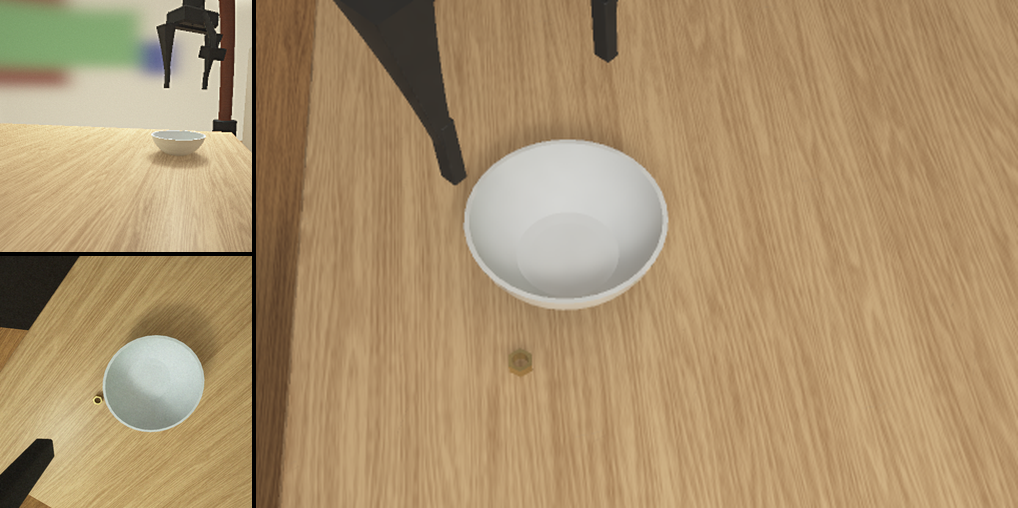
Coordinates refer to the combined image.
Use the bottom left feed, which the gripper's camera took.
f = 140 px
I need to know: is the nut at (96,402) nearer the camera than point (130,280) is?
no
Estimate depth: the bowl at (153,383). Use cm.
about 19.8 centimetres
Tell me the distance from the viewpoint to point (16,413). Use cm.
about 21.6 centimetres
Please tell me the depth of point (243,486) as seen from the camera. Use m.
about 0.258 metres
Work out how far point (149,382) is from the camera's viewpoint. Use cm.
about 19.8 centimetres
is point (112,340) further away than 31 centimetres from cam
no
